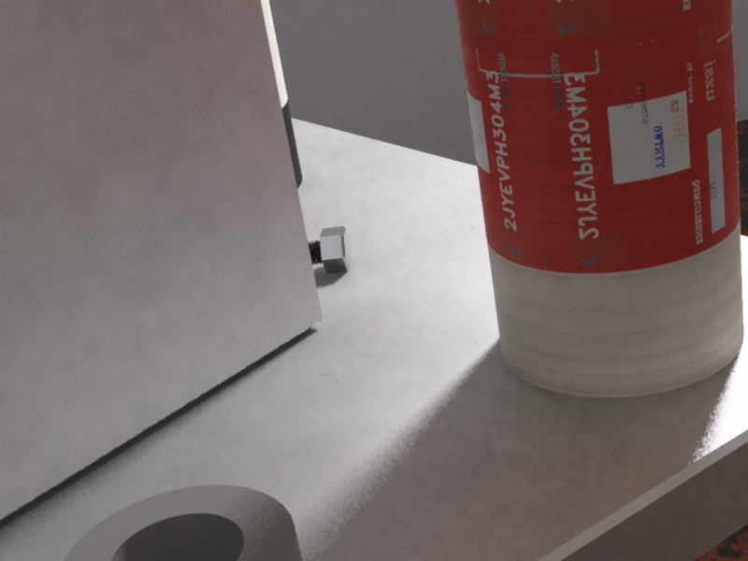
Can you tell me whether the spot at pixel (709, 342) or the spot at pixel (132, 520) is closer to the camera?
spot at pixel (132, 520)
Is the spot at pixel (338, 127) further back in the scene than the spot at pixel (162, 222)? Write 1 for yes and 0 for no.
1
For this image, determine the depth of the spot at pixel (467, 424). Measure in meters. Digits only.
0.348
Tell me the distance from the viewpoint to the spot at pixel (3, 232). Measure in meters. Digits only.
0.322
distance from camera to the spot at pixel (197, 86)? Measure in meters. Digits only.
0.364
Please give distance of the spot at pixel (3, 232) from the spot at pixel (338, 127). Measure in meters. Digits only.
2.723
